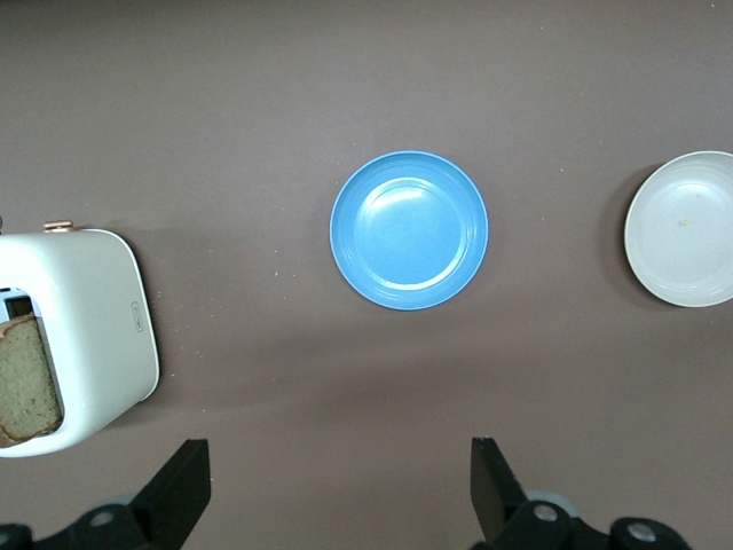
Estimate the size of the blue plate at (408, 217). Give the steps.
Physical span: about 19.7 cm
Opposite edges: (352, 286), (464, 174)
Apparent span = sqrt((464 - 352)^2 + (286 - 174)^2) = 158 px
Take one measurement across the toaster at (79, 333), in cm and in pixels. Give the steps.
Physical span: about 23.4 cm
Opposite edges: (79, 228), (79, 441)
Apparent span = 441 - 228 = 213 px
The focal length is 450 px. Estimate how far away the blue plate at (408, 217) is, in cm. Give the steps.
Distance = focal length * physical span / apparent span = 450 * 19.7 / 158 = 56.1 cm
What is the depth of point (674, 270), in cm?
57.8
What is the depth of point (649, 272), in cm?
57.4
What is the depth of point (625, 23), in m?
0.552
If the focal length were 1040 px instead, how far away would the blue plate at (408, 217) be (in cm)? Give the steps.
Distance = focal length * physical span / apparent span = 1040 * 19.7 / 158 = 129.7 cm
